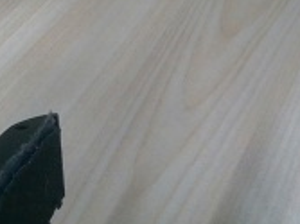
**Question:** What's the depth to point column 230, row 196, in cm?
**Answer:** 13.7 centimetres.

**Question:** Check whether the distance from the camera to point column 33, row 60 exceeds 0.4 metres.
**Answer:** No

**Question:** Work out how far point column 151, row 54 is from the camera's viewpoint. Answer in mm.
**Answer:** It's roughly 166 millimetres from the lens.

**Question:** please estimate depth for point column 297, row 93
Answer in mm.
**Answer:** The camera is 162 millimetres from point column 297, row 93.

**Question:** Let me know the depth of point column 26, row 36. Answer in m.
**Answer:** About 0.166 metres.

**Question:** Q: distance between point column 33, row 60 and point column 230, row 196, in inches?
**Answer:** approx 3.7 inches

